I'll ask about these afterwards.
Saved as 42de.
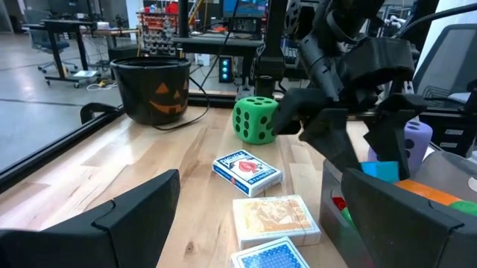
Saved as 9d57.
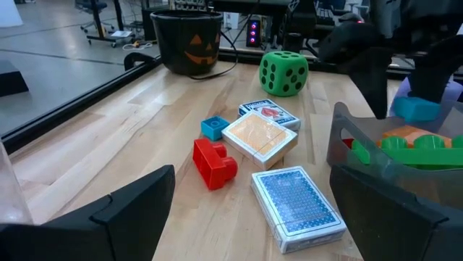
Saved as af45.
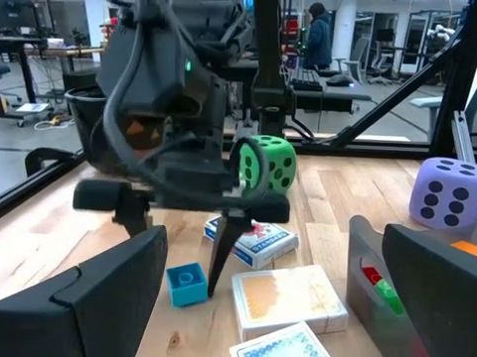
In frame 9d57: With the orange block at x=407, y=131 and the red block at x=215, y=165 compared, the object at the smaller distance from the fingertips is the red block.
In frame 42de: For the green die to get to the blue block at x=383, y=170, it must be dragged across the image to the right.
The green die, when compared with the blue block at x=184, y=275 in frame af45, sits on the right.
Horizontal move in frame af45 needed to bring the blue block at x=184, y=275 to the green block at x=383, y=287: right.
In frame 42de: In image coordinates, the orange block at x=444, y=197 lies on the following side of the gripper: right.
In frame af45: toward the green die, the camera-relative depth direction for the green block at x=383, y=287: farther
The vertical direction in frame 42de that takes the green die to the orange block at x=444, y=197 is down.
